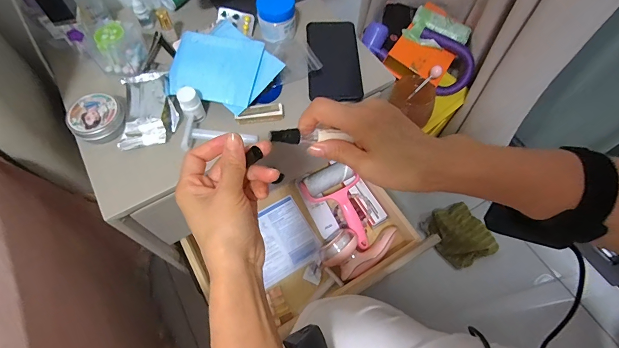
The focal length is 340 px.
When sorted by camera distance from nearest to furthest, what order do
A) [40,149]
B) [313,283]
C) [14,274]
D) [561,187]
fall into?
[561,187] → [14,274] → [40,149] → [313,283]

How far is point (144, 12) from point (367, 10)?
0.54m

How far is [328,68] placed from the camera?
0.52 m

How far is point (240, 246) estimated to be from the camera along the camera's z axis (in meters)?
0.26

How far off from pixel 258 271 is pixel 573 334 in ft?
2.93

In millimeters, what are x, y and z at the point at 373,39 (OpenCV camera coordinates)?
(140, -298, 744)

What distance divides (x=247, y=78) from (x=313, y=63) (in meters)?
0.11

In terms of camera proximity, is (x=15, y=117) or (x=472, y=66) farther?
(x=472, y=66)

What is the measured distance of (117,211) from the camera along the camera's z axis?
0.42 m

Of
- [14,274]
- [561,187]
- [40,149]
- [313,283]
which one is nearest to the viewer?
[561,187]

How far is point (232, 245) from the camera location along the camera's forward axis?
252 millimetres

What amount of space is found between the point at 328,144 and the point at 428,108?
1.441ft

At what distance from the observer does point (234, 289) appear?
0.25 m

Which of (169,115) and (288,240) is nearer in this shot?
(169,115)

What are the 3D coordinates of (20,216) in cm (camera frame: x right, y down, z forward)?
(-37.4, 5.5, 43.5)

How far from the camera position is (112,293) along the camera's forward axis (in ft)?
1.88

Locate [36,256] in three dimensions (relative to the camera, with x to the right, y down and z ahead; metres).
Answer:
(-0.345, 0.104, 0.425)

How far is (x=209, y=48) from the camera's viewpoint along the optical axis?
0.47 meters

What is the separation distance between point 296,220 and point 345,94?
301 mm

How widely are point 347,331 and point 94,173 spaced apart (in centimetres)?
37.0

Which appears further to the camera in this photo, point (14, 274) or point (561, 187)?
point (14, 274)

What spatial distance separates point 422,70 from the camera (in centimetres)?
68.6

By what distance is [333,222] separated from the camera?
673mm
